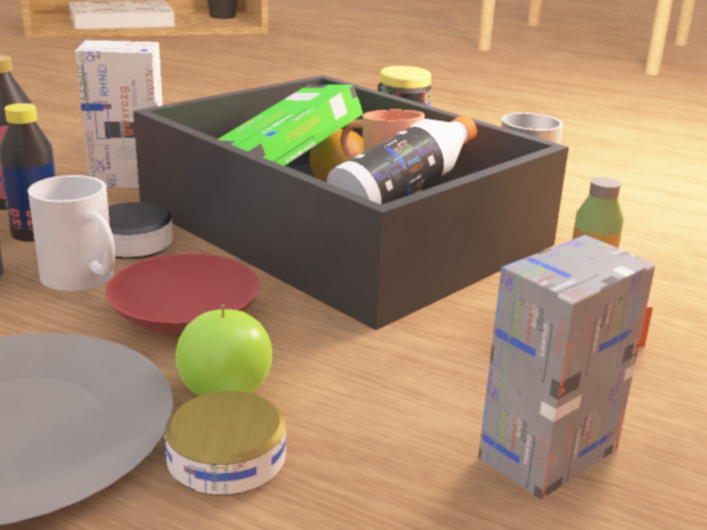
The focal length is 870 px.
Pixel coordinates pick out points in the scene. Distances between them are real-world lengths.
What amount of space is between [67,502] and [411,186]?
47.9 cm

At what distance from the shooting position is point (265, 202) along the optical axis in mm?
886

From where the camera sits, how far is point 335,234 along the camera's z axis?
0.822 metres

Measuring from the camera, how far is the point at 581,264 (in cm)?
59.1

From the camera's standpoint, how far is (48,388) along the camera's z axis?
2.328 ft

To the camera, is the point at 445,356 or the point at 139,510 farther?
the point at 445,356

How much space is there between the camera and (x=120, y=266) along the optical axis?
92.1cm

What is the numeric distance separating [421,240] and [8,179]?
45.3 centimetres

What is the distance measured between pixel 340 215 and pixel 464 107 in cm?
79.3

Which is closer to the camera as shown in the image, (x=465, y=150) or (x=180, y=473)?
(x=180, y=473)

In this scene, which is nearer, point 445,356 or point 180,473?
point 180,473

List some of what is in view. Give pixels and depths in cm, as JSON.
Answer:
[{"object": "bottle", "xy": [404, 160], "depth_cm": 89.8}, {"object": "bowl", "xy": [180, 289], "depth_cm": 86.6}, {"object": "plate", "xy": [24, 426], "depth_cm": 66.3}]

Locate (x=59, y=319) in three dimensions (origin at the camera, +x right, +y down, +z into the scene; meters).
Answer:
(-0.273, 0.051, 0.817)

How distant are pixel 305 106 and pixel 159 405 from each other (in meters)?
0.473

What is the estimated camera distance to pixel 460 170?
1067mm

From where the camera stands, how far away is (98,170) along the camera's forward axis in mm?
1112

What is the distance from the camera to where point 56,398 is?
2.288 feet

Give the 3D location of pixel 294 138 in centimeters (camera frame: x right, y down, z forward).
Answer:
(-6.7, -14.4, 99.6)
